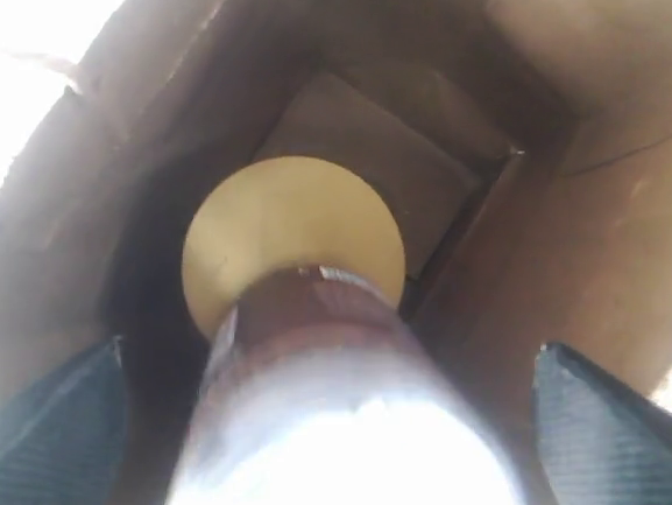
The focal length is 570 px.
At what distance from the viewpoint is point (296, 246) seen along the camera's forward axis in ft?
0.78

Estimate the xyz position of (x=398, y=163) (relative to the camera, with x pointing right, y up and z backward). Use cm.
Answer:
(4.3, 6.0, -38.9)

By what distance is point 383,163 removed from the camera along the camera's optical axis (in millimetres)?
388

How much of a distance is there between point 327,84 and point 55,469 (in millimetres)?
332

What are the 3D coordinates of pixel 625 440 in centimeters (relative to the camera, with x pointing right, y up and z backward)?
(4.3, -2.8, -8.8)

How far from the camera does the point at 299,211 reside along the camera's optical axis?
239 mm

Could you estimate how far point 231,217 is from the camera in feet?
0.78

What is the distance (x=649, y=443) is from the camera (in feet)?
0.27

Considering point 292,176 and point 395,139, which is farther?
point 395,139

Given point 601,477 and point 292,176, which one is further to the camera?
point 292,176

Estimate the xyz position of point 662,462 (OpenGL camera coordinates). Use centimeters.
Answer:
(4.3, -2.8, -7.9)

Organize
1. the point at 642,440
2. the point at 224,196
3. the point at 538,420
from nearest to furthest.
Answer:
the point at 642,440, the point at 538,420, the point at 224,196

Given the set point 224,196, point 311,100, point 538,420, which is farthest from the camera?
point 311,100

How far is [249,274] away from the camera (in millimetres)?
234

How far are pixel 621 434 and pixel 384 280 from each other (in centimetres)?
15.3

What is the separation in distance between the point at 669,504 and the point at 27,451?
87 mm

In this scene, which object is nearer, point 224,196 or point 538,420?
point 538,420

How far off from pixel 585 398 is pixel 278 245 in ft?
0.51

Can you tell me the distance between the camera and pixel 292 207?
9.42 inches

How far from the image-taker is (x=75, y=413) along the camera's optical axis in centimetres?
9.6

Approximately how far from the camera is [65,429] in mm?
93

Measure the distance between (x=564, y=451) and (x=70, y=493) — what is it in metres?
0.09
